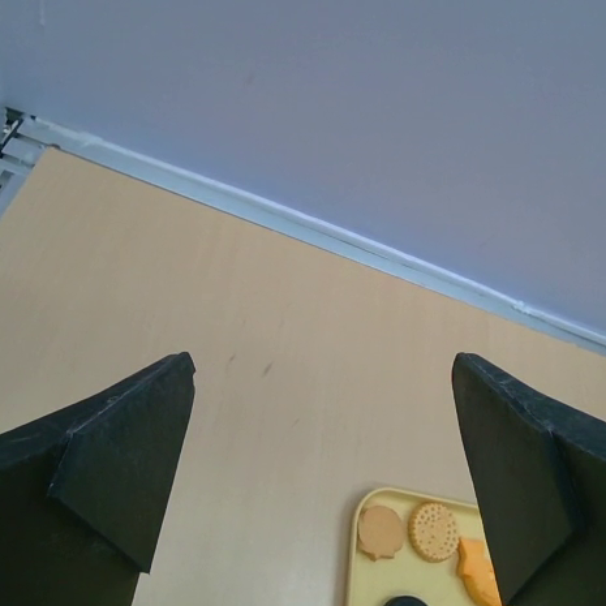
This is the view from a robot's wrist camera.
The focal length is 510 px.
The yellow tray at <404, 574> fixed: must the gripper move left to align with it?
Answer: No
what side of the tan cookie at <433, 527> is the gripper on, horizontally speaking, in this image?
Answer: Left
